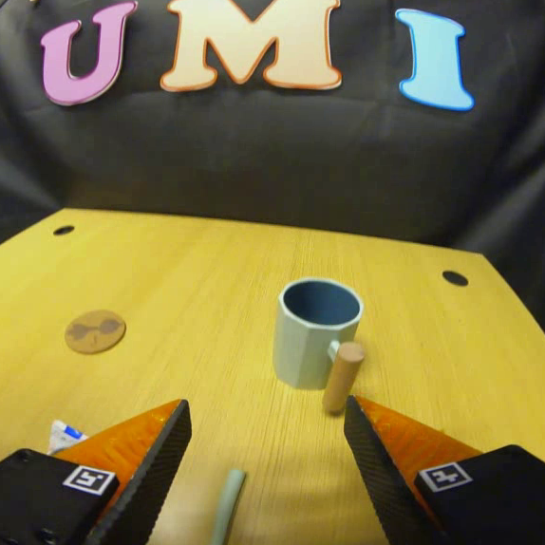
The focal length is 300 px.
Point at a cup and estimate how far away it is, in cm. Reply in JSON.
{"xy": [314, 331], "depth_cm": 24.4}
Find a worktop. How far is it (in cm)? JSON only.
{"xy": [193, 303], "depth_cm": 41.4}
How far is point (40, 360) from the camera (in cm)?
27.9
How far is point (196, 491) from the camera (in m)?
0.18
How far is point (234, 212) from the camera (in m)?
0.68
